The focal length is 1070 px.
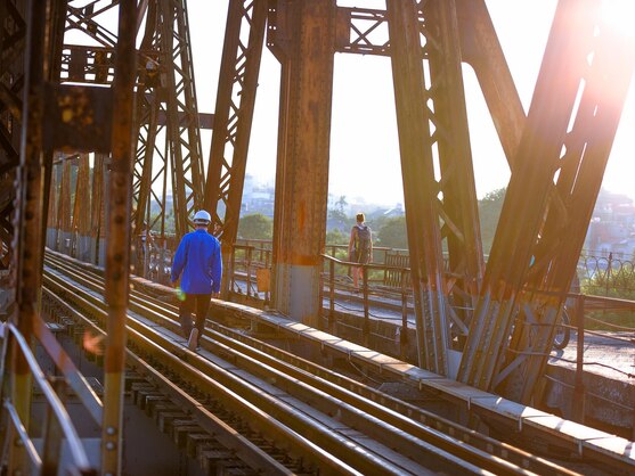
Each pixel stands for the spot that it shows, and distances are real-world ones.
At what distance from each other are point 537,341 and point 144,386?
4197mm

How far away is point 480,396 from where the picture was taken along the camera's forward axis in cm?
924

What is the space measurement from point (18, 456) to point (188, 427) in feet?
14.4

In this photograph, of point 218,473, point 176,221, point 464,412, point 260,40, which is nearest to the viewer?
point 218,473

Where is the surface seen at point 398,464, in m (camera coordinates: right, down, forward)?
(0.57, 1.59, 7.54)

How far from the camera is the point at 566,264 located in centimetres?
925

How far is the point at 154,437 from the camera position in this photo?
10221 mm

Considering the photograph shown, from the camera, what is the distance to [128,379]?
461 inches

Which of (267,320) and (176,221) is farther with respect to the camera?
(176,221)

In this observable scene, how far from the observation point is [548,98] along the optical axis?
28.2 feet

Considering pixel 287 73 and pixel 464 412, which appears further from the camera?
pixel 287 73

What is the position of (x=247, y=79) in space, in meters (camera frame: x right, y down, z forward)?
(-1.17, -2.68, 18.09)

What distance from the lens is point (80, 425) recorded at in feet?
35.7

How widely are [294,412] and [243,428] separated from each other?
468mm

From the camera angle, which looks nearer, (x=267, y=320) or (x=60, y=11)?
(x=60, y=11)

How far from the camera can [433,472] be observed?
742cm

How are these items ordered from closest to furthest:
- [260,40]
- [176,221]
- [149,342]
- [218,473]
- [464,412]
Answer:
[218,473] < [464,412] < [149,342] < [260,40] < [176,221]

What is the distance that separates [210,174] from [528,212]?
10.9m

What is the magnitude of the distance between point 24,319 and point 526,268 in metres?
5.25

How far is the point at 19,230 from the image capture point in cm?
477

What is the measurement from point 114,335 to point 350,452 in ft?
12.3

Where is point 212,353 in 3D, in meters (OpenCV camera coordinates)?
(-1.28, 1.41, 13.08)

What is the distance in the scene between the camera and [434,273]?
10.5 metres
